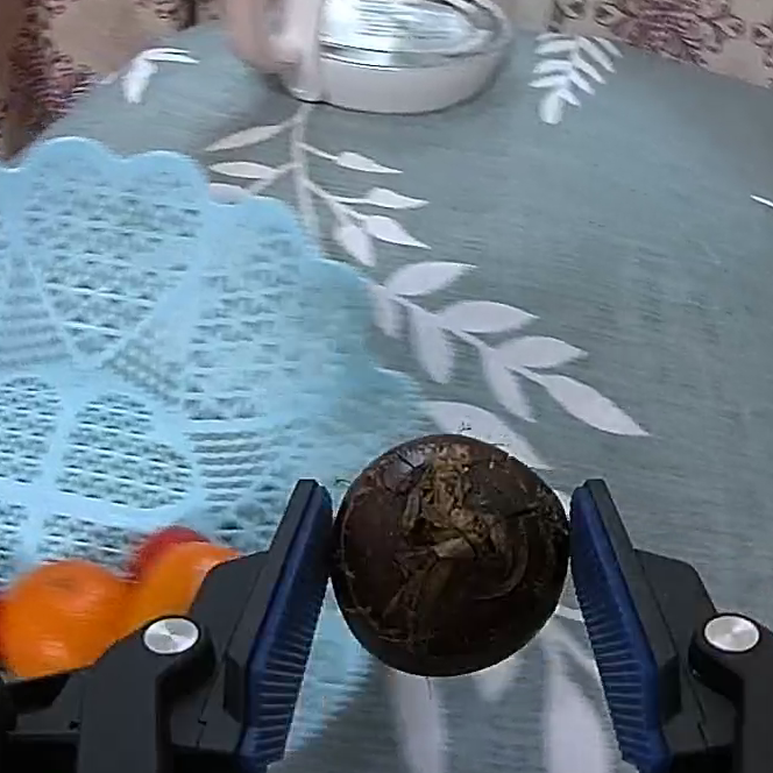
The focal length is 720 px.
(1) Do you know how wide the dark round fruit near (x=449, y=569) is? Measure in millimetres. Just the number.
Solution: 37
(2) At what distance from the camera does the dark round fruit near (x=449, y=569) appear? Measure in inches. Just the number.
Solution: 4.0
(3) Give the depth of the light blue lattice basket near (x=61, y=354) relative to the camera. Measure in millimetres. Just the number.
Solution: 227
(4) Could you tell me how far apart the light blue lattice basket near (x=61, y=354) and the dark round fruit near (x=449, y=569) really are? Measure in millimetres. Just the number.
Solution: 187
